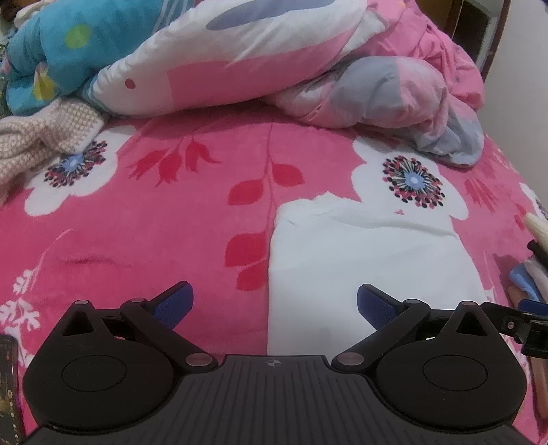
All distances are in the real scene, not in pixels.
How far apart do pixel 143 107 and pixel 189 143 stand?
0.112 m

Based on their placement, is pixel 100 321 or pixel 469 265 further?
pixel 469 265

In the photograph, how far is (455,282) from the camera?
23.7cm

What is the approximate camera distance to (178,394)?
0.048 metres

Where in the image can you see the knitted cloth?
[38, 134]

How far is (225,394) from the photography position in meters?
0.050

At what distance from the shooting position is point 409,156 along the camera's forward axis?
43.5cm

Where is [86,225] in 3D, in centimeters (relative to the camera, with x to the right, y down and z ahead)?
(-23.8, -0.5, 26.6)

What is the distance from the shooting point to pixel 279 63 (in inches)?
13.28

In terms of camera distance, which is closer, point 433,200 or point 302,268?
point 302,268

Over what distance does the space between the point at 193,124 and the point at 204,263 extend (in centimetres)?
27.9

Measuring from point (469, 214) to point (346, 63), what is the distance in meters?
0.348

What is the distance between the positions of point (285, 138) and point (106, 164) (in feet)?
0.974

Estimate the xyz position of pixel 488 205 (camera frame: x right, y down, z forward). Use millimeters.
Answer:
(438, -50, 395)

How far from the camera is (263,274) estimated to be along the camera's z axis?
26.2cm

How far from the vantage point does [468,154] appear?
43.4cm

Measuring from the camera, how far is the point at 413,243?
27.4cm

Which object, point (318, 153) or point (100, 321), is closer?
point (100, 321)
